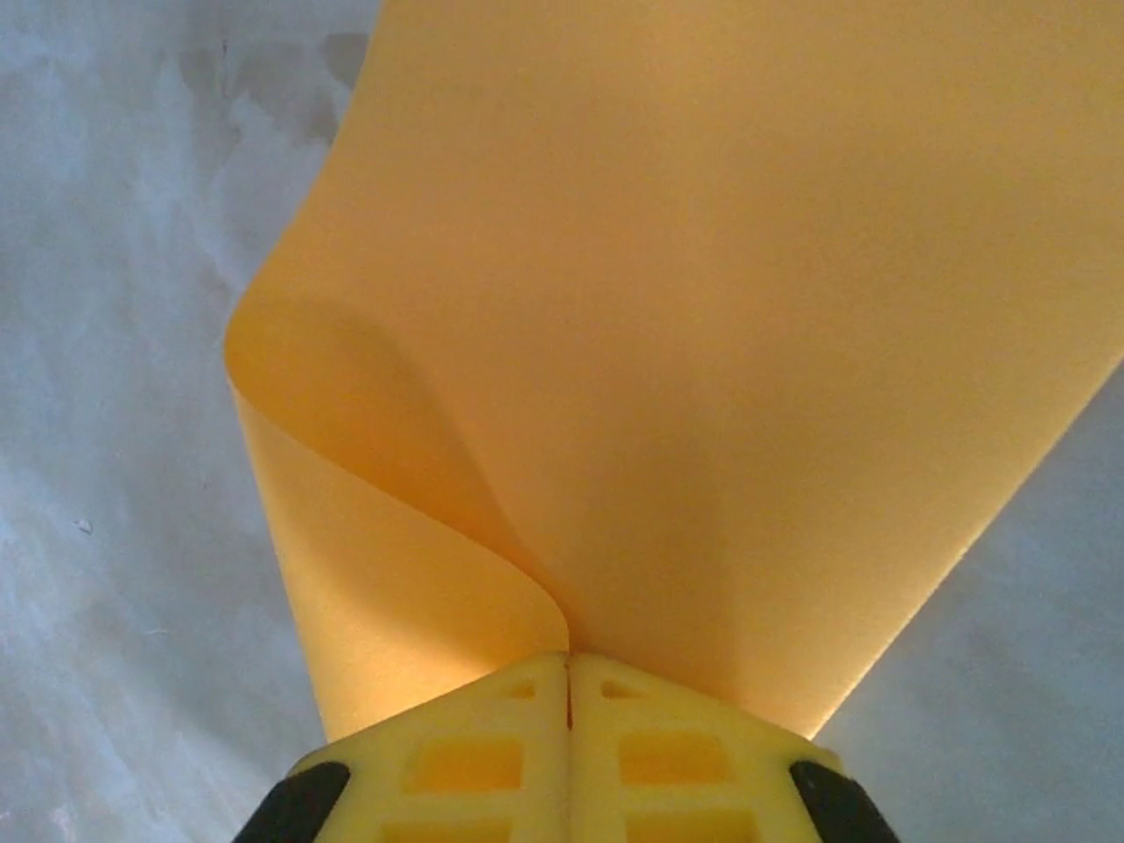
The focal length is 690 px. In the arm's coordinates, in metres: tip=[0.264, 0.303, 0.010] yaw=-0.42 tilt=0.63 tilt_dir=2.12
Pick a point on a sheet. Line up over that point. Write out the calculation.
Sheet: at (703, 352)
Spot straight below the gripper: (573, 685)
Error right in the picture ≈ 0.018 m
Error up in the picture ≈ 0.045 m
Picture right, in the arm's axes = (cos(yaw), sin(yaw)) = (cos(-0.42), sin(-0.42)) = (0.913, -0.408)
Picture up, in the arm's axes = (-sin(yaw), cos(yaw)) = (0.408, 0.913)
Move = error right × picture right + error up × picture up = 0.018 × (0.913, -0.408) + 0.045 × (0.408, 0.913) = (0.035, 0.034) m
Target = tip + move = (0.264, 0.303) + (0.035, 0.034) = (0.299, 0.337) m
Distance to move = √(0.035² + 0.034²) = 0.049 m
Lined up already (within 0.02 m)? 0.049 ≥ 0.02, so no
